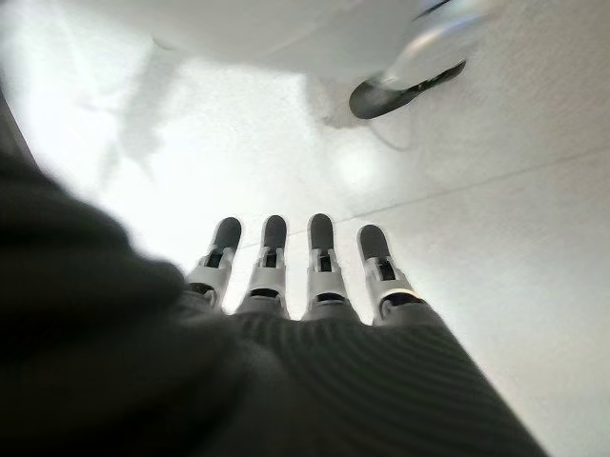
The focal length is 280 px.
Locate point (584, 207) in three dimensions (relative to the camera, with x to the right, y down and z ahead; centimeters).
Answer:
(31.4, -2.5, 29.0)

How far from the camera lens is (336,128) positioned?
38.8 cm

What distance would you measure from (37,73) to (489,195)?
787mm

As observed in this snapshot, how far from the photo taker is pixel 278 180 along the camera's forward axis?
1.590 ft

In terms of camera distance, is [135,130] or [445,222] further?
[135,130]

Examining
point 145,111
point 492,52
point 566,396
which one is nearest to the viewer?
point 492,52

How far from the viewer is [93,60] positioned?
0.526 meters

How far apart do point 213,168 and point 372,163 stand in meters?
0.292

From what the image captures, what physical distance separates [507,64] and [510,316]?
28.2 centimetres

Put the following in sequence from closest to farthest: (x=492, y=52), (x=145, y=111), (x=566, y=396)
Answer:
1. (x=492, y=52)
2. (x=566, y=396)
3. (x=145, y=111)

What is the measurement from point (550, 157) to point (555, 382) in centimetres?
28.8

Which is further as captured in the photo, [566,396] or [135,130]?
[135,130]

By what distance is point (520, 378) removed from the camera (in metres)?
0.368

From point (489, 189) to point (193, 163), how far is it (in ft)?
1.507

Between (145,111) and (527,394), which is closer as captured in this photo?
(527,394)

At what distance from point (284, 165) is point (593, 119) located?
1.167 ft

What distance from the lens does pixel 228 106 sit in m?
0.490

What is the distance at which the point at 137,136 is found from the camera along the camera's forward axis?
54.8 cm

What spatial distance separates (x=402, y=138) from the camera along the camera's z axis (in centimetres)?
33.5

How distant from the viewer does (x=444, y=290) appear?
365 mm

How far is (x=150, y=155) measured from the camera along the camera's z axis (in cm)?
55.3

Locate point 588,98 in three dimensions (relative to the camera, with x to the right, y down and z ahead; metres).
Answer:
(0.288, -0.124, 0.259)

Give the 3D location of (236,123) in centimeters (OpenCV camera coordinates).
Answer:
(-7.5, -18.6, 49.2)
